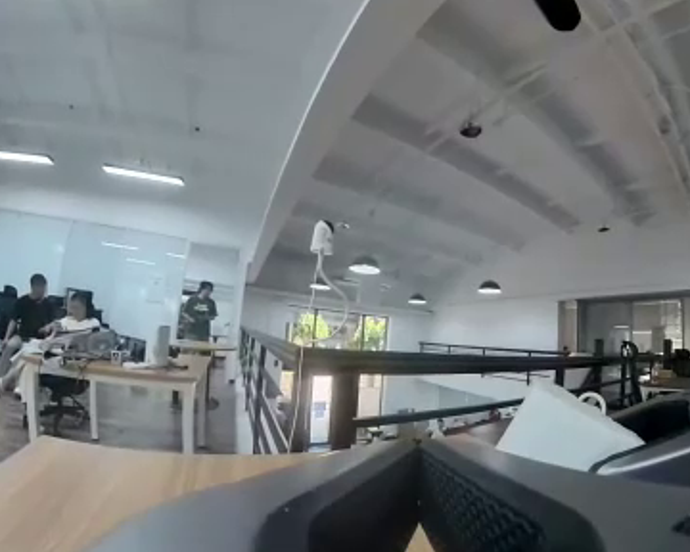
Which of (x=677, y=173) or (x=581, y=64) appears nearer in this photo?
(x=581, y=64)

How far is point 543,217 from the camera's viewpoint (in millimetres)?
4356

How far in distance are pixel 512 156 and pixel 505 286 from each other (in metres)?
3.286

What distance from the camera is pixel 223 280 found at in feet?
17.198

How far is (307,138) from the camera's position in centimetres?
170.0

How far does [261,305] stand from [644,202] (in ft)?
25.571

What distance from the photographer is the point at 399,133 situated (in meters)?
3.424

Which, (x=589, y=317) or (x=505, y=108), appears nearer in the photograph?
(x=505, y=108)

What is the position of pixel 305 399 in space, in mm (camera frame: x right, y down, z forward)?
(-132, 377, 862)

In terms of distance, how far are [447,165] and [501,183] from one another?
906mm

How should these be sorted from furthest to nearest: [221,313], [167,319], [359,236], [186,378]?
1. [359,236]
2. [221,313]
3. [167,319]
4. [186,378]

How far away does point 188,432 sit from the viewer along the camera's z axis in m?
1.396

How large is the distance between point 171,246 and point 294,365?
4.881 meters

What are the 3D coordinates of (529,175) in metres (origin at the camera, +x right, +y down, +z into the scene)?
(2.727, -1.619, 3.706)

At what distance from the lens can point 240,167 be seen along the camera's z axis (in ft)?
15.911

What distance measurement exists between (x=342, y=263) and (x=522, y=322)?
14.082 ft

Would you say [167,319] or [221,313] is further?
[221,313]

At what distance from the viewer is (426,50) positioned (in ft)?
7.462

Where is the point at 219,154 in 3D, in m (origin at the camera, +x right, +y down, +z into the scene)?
(-2.042, -1.919, 4.510)

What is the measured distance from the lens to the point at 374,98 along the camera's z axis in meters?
3.046

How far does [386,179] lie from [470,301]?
3.390 metres

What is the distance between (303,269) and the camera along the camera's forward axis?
690.8cm

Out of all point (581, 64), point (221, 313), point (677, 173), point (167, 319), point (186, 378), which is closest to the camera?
point (186, 378)
